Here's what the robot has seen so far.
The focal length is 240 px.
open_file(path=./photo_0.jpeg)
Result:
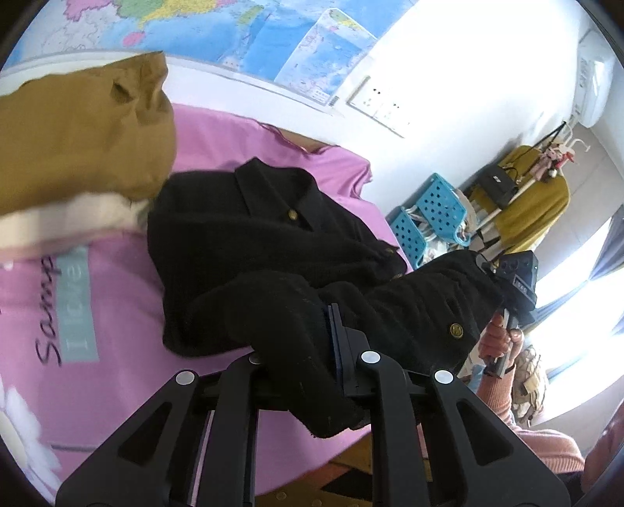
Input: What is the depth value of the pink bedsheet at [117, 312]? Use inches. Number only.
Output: 7.3
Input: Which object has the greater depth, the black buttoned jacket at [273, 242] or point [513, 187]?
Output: point [513, 187]
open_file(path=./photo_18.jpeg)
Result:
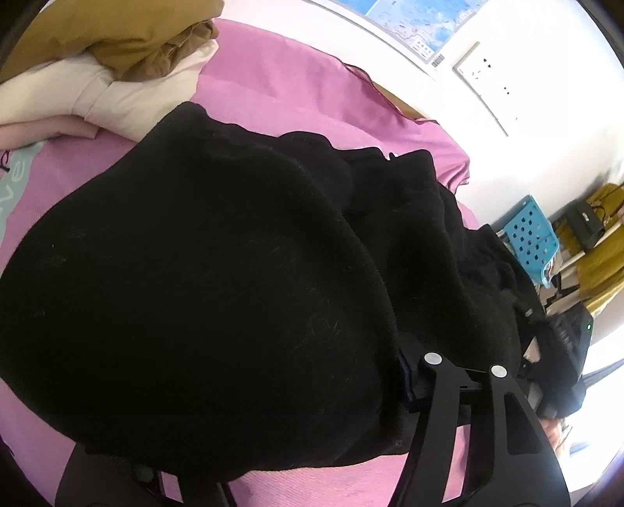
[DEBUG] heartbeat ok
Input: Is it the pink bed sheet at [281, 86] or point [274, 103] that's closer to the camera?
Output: point [274, 103]
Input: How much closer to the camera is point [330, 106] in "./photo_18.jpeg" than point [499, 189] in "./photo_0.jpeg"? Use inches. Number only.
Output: 20.0
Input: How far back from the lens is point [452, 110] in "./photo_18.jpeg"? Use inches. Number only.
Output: 13.6
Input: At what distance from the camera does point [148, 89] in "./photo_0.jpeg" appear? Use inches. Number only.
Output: 8.8
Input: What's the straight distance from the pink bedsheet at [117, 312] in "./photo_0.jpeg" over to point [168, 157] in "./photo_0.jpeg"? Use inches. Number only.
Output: 6.9
